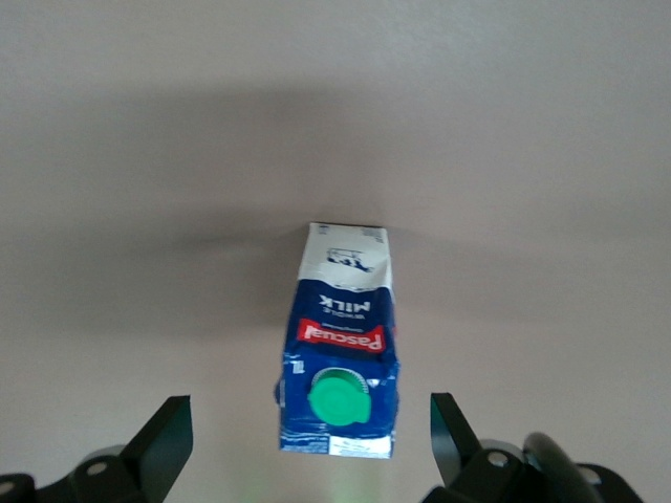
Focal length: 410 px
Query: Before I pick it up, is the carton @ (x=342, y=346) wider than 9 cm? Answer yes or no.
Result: No.
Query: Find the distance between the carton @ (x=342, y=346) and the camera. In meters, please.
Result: 0.249
